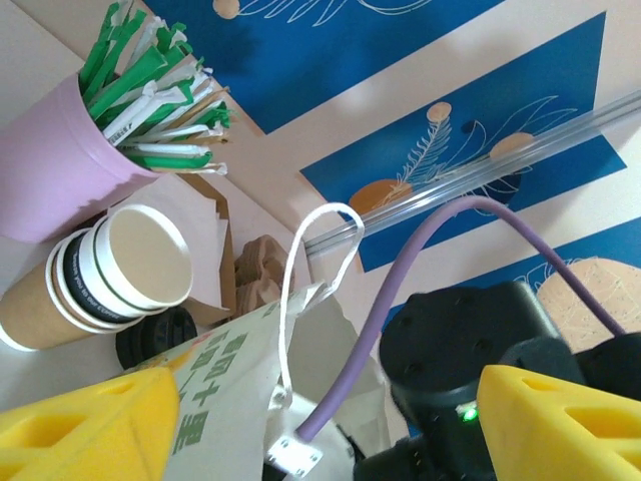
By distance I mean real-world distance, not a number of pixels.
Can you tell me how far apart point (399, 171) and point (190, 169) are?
659 millimetres

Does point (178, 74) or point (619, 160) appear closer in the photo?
point (178, 74)

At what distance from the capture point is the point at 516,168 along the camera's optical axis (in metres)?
0.92

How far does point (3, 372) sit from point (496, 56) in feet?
2.68

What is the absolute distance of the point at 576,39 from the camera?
701 millimetres

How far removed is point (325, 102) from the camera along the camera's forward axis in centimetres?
71.4

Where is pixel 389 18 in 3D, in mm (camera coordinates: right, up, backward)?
(105, 342, -604)

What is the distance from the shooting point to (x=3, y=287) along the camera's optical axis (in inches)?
13.56

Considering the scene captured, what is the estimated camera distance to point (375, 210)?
1.03 meters

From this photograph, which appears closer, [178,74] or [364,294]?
[178,74]

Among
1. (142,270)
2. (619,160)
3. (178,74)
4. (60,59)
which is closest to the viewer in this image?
(142,270)

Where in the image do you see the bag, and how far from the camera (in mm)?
[220, 402], 210 mm

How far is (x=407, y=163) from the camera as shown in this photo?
902mm

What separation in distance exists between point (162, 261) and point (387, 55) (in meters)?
0.53

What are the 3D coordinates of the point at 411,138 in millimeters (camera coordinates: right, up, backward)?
(191, 215, -834)

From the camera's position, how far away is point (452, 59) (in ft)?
2.26

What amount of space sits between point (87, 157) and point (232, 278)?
0.30 meters

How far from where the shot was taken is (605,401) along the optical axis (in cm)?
7.2
